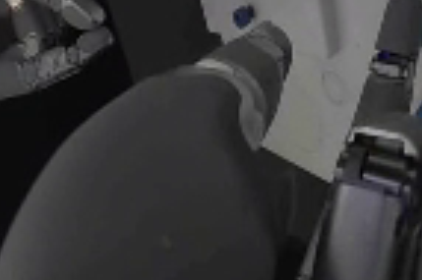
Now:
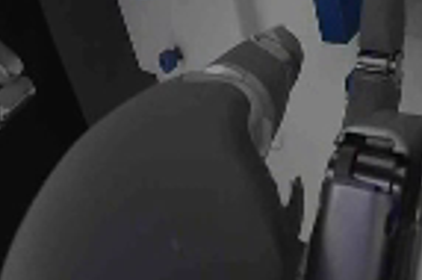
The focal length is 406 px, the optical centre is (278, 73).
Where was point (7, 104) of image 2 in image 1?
[86, 50]
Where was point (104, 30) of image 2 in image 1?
[170, 0]
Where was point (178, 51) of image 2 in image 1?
[251, 9]
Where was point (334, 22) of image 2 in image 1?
out of view
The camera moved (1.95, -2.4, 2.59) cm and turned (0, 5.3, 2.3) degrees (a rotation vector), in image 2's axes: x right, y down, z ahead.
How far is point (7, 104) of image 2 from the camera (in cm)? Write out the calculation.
Same point in image 1: (86, 50)
Lens distortion: too large to triangulate
Estimated depth ≈ 23.3 cm
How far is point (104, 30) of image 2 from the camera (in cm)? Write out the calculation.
Same point in image 1: (170, 0)
Lens distortion: too large to triangulate
Estimated depth ≈ 40.4 cm
